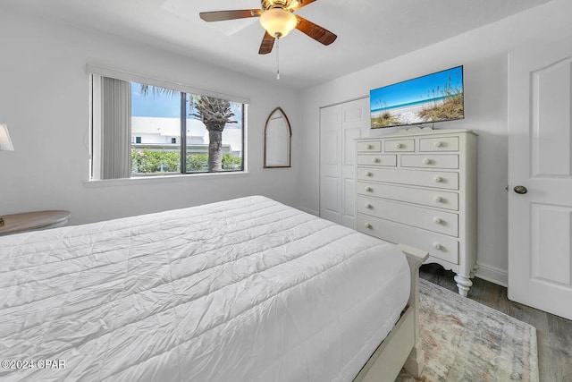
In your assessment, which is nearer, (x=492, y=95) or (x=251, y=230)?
(x=251, y=230)

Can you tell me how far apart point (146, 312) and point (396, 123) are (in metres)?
2.98

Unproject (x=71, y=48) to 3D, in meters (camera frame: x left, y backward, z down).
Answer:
(2.12, -2.33, -1.41)

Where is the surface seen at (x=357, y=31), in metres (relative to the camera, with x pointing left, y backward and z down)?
(-0.72, -2.39, -1.62)

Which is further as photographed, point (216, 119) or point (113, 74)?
point (216, 119)

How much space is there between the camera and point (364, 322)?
2.91 ft

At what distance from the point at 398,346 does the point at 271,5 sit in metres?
2.14

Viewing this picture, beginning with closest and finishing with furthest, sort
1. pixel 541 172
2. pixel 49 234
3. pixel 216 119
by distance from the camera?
pixel 49 234 → pixel 541 172 → pixel 216 119

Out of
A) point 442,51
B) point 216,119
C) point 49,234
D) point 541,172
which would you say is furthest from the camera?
point 216,119

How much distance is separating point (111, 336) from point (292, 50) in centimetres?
305

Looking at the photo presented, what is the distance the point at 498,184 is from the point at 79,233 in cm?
338

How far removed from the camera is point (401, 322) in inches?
45.7

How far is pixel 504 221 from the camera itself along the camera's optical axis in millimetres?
2213

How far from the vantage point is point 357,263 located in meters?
1.04

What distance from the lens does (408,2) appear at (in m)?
1.95

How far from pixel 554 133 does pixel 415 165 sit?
947mm

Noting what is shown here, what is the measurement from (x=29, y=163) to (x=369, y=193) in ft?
11.3

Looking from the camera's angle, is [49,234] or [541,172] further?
[541,172]

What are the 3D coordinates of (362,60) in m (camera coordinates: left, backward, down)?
(-0.99, -3.06, -1.70)

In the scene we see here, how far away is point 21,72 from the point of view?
2119 mm

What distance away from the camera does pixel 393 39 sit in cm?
254

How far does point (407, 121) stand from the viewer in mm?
2725

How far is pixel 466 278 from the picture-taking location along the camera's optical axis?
2059mm
